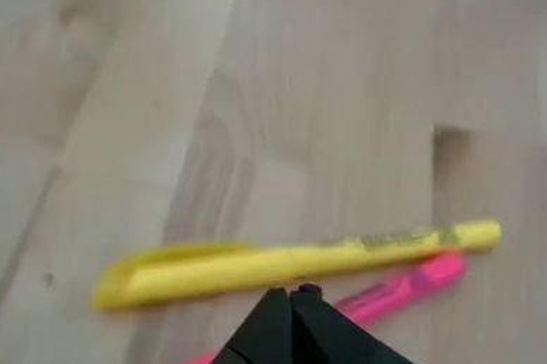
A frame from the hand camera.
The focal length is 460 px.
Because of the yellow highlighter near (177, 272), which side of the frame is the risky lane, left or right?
left
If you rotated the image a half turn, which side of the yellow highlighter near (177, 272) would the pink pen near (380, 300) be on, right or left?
left
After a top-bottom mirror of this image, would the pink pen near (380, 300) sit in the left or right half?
right
